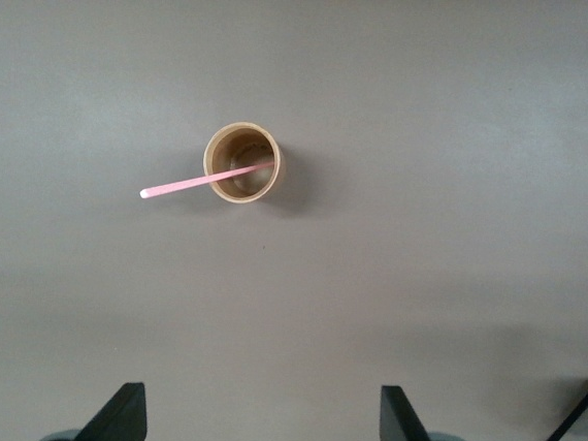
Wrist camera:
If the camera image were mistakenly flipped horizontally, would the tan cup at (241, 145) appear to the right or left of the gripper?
right
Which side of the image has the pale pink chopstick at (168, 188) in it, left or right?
left
